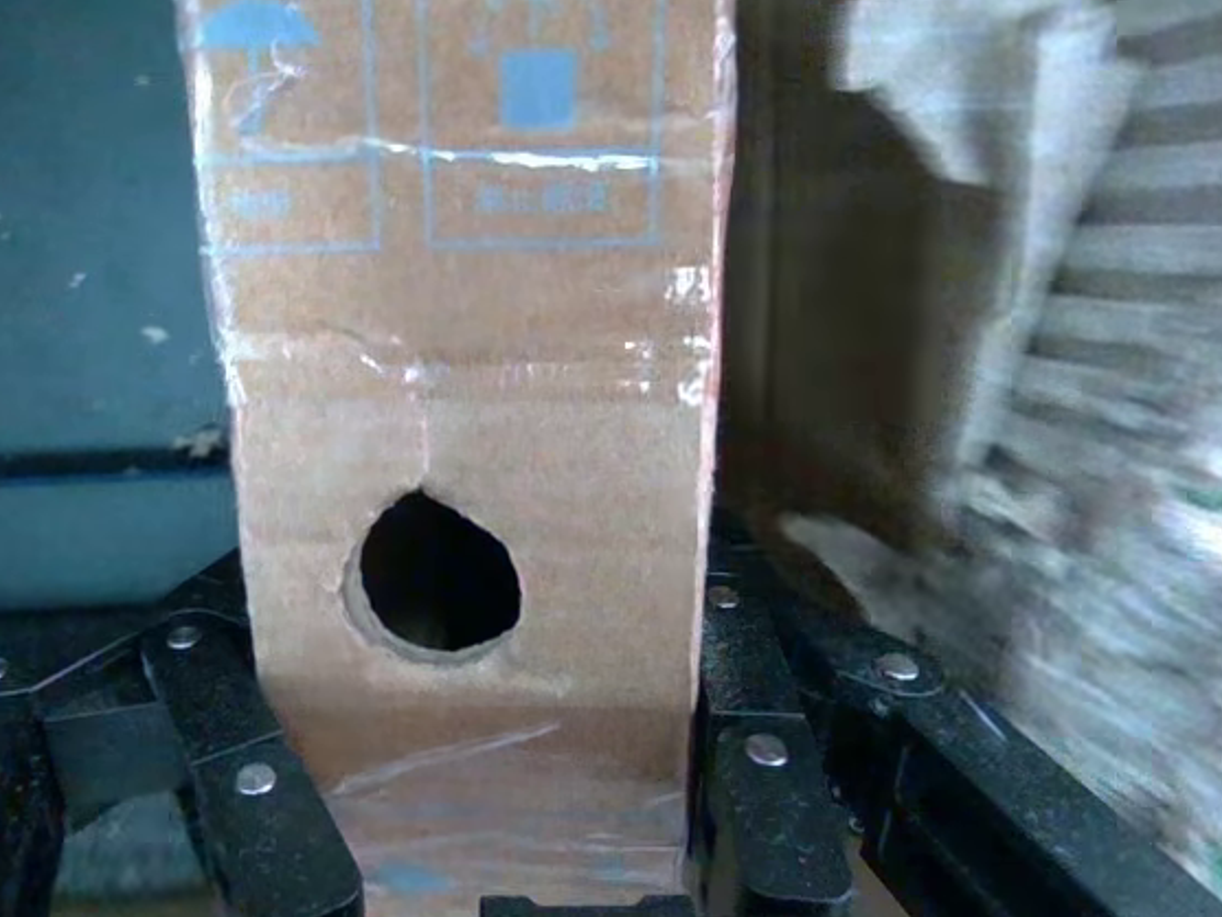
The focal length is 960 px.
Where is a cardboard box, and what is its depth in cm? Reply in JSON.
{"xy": [464, 84], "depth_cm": 8.7}
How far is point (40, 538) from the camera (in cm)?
24.4
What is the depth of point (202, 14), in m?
0.087
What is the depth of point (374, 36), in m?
0.086
